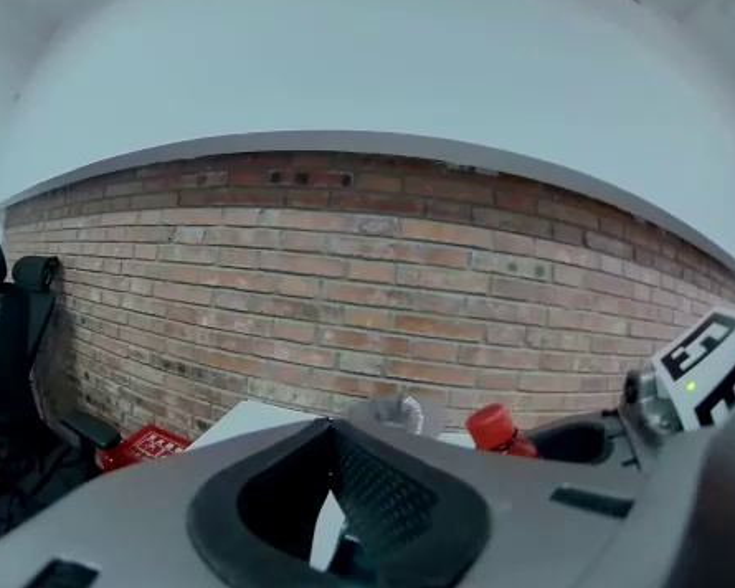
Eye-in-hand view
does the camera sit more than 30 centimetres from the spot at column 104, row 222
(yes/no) yes
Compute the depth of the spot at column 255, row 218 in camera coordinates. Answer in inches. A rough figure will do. 24
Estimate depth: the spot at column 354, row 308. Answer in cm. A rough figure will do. 62
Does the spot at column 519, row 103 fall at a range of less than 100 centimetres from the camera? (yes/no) yes
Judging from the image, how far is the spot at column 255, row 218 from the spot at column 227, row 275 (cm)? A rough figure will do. 18
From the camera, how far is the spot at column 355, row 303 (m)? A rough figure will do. 0.62
